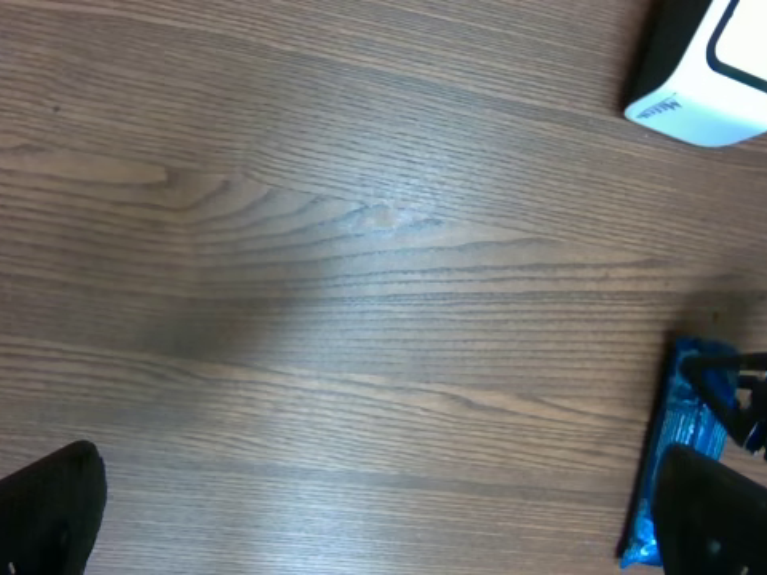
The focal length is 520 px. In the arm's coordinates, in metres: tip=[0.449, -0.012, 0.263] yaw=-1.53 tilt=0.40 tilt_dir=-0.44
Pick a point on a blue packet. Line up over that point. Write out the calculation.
Blue packet: pixel (686, 424)
Going straight down, the gripper lands at: (296, 298)
Gap right in the picture ≈ 0.297 m
Gap up in the picture ≈ -0.099 m
Picture right, in the arm's axes = (cos(yaw), sin(yaw)) = (cos(-1.53), sin(-1.53)) = (0.041, -0.999)
Picture up, in the arm's axes = (-sin(yaw), cos(yaw)) = (0.999, 0.041)
Move = gap right × picture right + gap up × picture up = 0.297 × (0.041, -0.999) + (-0.099) × (0.999, 0.041) = (-0.087, -0.301) m
New position = tip + move = (0.449, -0.012) + (-0.087, -0.301) = (0.362, -0.313) m
Length of the move = √((-0.087)² + (-0.301)²) = 0.313 m
Lined up before the move (within 0.02 m)? 0.313 ≥ 0.02, so no
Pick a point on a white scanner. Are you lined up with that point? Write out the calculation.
White scanner: pixel (737, 50)
Going straight down, the gripper lands at: (296, 298)
Gap right in the picture ≈ 0.268 m
Gap up in the picture ≈ 0.161 m
Picture right, in the arm's axes = (cos(yaw), sin(yaw)) = (cos(-1.53), sin(-1.53)) = (0.041, -0.999)
Picture up, in the arm's axes = (-sin(yaw), cos(yaw)) = (0.999, 0.041)
Move = gap right × picture right + gap up × picture up = 0.268 × (0.041, -0.999) + 0.161 × (0.999, 0.041) = (0.172, -0.261) m
New position = tip + move = (0.449, -0.012) + (0.172, -0.261) = (0.621, -0.273) m
Length of the move = √(0.172² + (-0.261)²) = 0.313 m
Lined up (within 0.02 m)? 0.313 ≥ 0.02, so no
